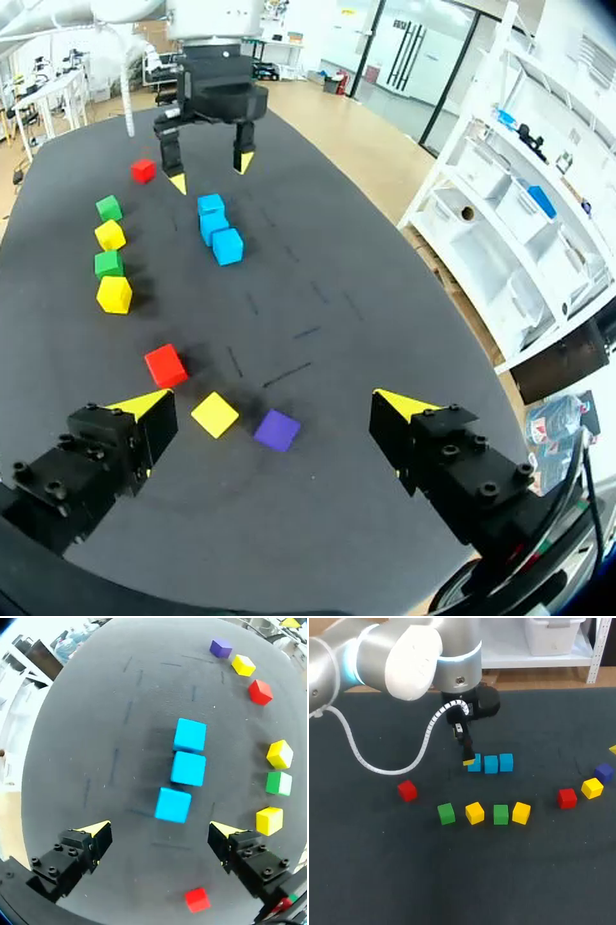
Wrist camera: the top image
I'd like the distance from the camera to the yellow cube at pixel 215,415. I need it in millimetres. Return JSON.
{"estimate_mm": 209}

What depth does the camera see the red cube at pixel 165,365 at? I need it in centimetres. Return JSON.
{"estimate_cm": 21.7}

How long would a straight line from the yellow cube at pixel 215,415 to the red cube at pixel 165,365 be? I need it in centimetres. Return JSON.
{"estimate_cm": 6.4}

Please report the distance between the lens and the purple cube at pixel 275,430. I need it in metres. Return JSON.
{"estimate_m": 0.215}

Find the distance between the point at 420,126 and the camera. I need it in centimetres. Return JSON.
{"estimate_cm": 290.2}

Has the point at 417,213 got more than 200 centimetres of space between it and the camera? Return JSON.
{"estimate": false}

